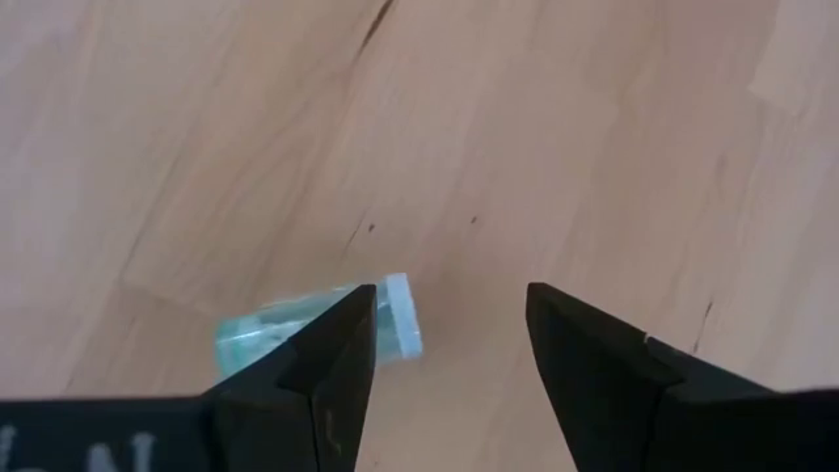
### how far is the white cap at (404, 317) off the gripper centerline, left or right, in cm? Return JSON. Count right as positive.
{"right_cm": -1.6}

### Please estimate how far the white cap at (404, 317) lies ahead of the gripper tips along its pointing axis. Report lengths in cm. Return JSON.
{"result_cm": 3.3}

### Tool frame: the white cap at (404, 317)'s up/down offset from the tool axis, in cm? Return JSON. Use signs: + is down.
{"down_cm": 2.4}

